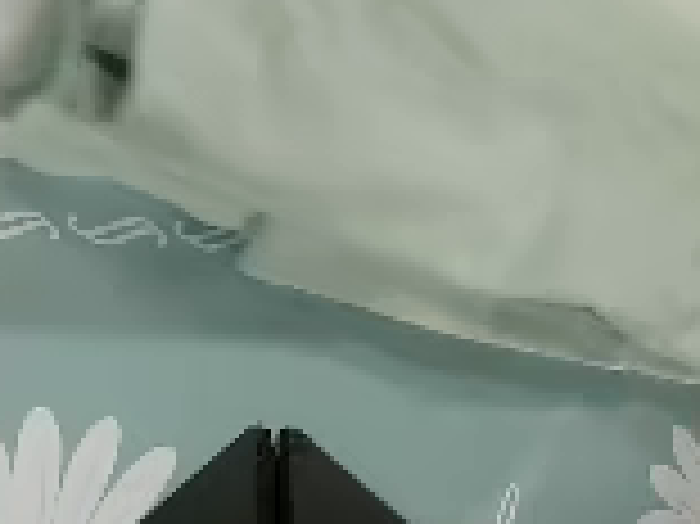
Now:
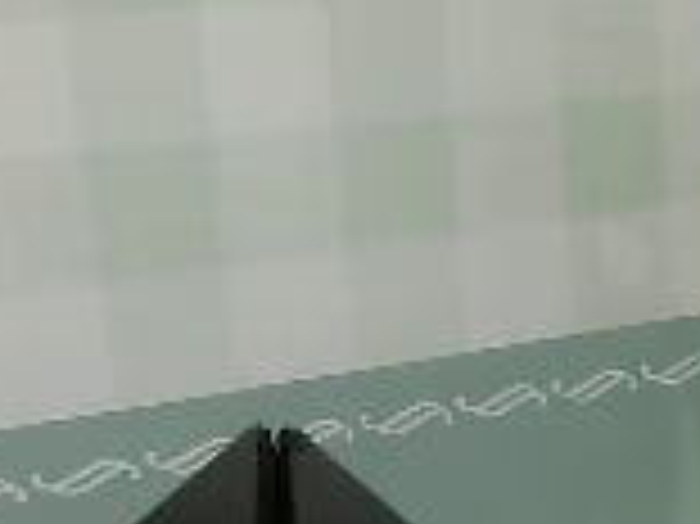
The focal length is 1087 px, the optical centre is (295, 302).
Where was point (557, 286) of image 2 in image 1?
[453, 145]
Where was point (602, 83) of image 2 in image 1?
out of view
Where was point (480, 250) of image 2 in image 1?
[394, 93]
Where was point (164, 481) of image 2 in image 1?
[74, 243]
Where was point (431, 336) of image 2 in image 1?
[342, 162]
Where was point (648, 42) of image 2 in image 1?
out of view
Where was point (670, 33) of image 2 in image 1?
out of view
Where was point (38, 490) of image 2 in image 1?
out of view
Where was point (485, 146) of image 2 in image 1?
out of view
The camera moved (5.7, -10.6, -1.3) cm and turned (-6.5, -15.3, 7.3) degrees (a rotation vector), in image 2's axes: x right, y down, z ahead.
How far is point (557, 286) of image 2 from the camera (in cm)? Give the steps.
In image 1: (453, 145)
Lens distortion: small
Corrected for the turn = (453, 145) rotated by (6.5, 15.3, -7.3) degrees = (744, -42)
Shift in y = -42 - 286 = -328 px
Pixels from centre = -42 - 302 = -344 px
Depth = (focal length × move down - pixels from centre × move ahead) / shift = (1087 × (-10.6) - (-344) × (-1.3)) / (-328) = (-11522.2 - 447.2) / (-328) = -11969.4 / (-328) = 36.5 cm
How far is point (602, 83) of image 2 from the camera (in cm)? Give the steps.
In image 1: out of view, so can't triangulate
Depth ≈ 35.9 cm
